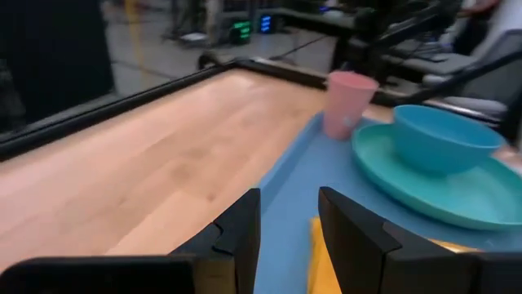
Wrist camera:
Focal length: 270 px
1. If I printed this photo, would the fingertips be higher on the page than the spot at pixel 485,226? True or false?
true
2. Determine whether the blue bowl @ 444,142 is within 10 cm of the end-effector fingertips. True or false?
false
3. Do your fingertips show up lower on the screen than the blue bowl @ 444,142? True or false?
true
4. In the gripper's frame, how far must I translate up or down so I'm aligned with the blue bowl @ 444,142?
5.4 cm down
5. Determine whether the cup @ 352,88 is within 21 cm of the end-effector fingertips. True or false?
false
